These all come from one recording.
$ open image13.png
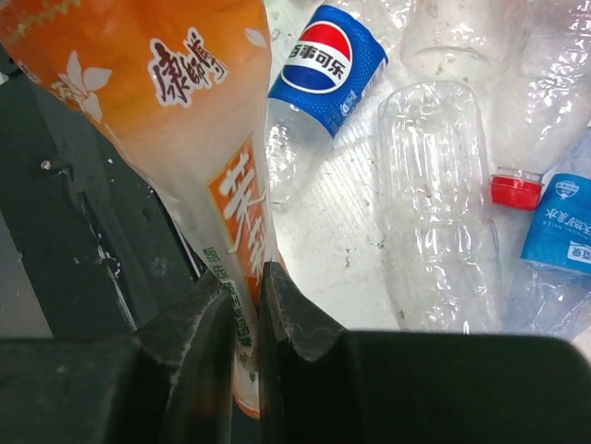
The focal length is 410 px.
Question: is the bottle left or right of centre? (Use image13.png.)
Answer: right

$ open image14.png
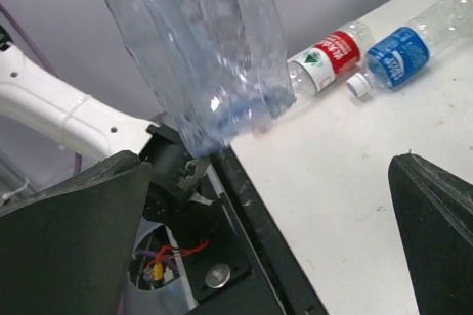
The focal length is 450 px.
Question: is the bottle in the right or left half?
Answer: right

